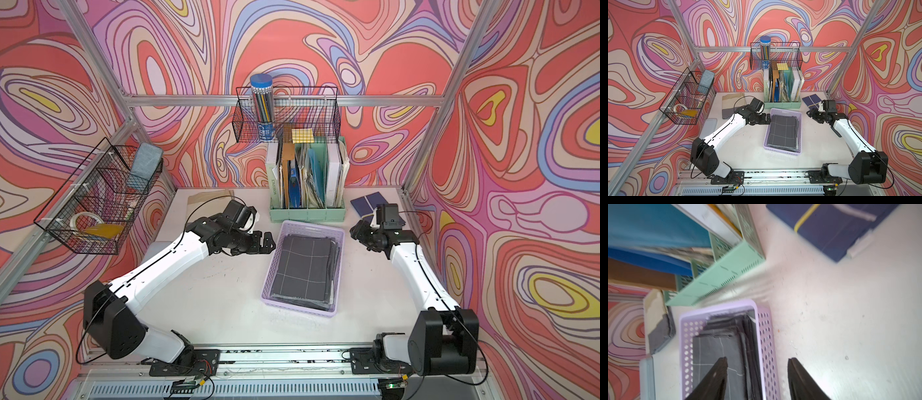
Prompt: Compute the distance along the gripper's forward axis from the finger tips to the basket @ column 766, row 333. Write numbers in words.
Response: twelve centimetres

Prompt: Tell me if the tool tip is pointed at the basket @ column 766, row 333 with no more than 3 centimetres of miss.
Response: no

